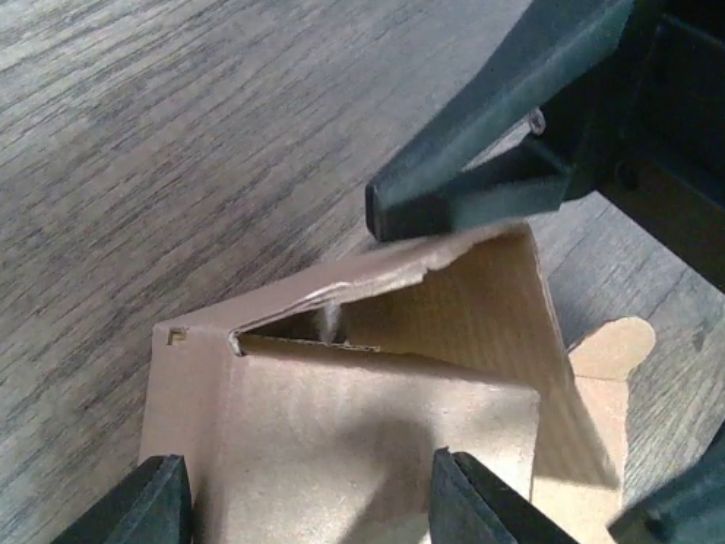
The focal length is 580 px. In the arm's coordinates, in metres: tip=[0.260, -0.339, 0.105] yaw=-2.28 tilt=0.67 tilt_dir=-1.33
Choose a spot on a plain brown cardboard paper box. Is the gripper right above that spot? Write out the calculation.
Plain brown cardboard paper box: pixel (306, 437)
Where the gripper would land: (310, 487)
Gap right in the image: about -0.004 m
Gap up in the image: about 0.010 m
Image right, in the arm's axes = (cos(yaw), sin(yaw)) = (cos(-2.28), sin(-2.28)) = (-0.651, -0.759)
Image up, in the arm's axes = (-sin(yaw), cos(yaw)) = (0.759, -0.651)
Move = gap right * image right + gap up * image up = -0.004 * (-0.651, -0.759) + 0.010 * (0.759, -0.651) = (0.010, -0.003) m
Target = tip + move = (0.260, -0.339) + (0.010, -0.003) = (0.270, -0.342) m
Length of the move = sqrt(0.010^2 + (-0.003)^2) = 0.010 m
Lined up (within 0.02 m)? 0.010 < 0.02, so yes
